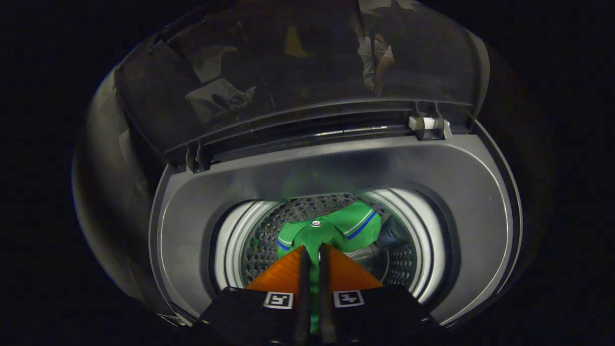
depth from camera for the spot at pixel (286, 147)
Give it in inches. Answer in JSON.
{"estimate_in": 5.2}

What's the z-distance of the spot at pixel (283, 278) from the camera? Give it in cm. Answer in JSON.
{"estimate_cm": 8.5}

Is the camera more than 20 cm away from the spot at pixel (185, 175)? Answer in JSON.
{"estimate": false}

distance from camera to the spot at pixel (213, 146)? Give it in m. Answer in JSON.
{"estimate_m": 0.146}

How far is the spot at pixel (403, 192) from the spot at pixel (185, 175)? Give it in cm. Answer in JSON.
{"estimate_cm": 23.2}

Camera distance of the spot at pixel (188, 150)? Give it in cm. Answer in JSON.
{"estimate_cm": 14.1}

